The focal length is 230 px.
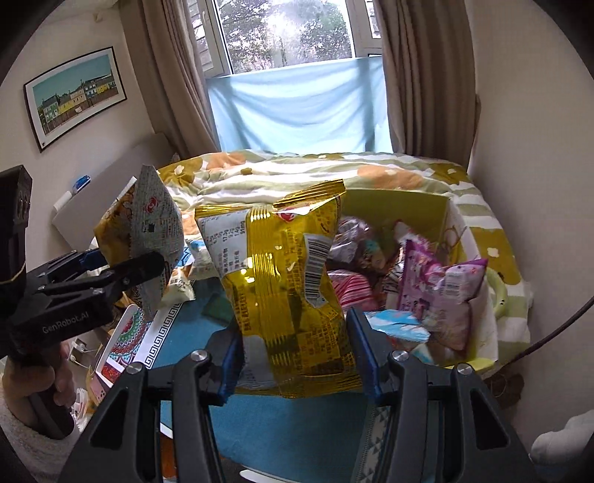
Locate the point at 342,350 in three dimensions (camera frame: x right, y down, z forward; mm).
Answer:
(21, 46, 101)

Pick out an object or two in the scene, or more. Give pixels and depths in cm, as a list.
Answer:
- yellow-green box (401,204): 37.5 cm
- gold foil snack bag (286,290): 9.7 cm

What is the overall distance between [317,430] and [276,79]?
1.629 metres

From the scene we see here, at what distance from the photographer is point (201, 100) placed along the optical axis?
1175mm

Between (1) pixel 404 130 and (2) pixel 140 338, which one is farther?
(1) pixel 404 130

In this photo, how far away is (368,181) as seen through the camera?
2.923 feet

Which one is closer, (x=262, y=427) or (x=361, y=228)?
(x=262, y=427)

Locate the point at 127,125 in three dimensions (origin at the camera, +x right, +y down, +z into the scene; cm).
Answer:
(-118.2, -89.0, 105.8)

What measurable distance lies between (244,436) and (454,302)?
32.0 centimetres

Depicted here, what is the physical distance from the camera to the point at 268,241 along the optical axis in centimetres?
10.4

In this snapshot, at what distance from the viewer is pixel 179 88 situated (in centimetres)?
104.4

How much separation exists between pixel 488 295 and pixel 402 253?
0.154 m

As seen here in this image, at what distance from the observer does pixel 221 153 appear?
1281 mm

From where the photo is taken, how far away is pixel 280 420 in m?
0.251

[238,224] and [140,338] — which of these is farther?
[140,338]

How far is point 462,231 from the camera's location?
0.934ft

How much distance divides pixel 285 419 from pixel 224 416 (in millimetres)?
93

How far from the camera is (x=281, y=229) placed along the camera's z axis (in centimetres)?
10.7
